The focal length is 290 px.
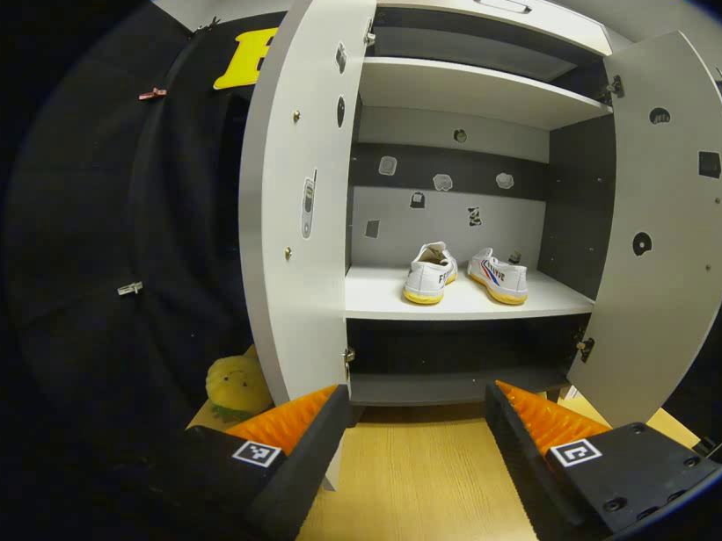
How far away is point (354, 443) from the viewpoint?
45.7cm

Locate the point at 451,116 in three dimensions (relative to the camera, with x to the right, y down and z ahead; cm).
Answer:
(20.4, -42.9, 56.3)

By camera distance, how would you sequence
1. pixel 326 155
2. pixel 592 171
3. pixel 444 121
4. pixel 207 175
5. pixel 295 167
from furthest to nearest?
1. pixel 207 175
2. pixel 444 121
3. pixel 592 171
4. pixel 326 155
5. pixel 295 167

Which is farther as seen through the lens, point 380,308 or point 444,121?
point 444,121

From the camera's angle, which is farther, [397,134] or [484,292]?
[397,134]

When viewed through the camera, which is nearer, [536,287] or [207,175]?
[536,287]

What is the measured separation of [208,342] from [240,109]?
0.866 metres

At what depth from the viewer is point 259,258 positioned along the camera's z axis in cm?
14.4

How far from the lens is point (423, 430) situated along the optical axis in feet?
1.585

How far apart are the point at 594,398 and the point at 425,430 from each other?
1.132ft

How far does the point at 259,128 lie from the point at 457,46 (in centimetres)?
67.8

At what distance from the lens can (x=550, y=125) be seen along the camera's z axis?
0.490m

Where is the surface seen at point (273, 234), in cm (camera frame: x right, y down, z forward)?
(-5.1, -2.3, 15.5)

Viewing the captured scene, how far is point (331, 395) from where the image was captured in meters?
0.139

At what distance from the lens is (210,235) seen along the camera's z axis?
0.768m

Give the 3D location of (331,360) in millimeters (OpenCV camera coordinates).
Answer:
(-40, 127, 333)

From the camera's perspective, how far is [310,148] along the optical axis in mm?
198

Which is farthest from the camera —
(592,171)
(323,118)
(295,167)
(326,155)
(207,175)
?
(207,175)

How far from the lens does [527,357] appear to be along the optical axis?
1.741 feet

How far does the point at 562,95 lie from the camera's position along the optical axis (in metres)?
0.320

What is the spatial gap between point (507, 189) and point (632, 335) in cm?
48.8

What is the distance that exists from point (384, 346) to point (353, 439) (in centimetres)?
25.4

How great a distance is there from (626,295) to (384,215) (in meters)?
0.547
